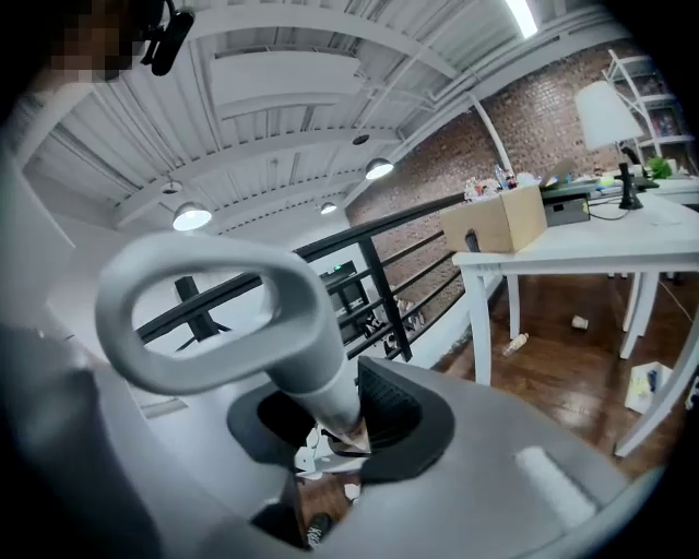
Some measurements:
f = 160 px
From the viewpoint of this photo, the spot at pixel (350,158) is 387.2 cm away.
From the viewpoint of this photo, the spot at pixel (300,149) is 231.1 cm away.
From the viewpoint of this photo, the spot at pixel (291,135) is 214.9 cm away.
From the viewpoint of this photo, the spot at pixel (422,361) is 95.0 cm away.
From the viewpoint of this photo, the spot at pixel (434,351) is 98.5 cm away.
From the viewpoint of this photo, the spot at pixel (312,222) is 609.2 cm away.
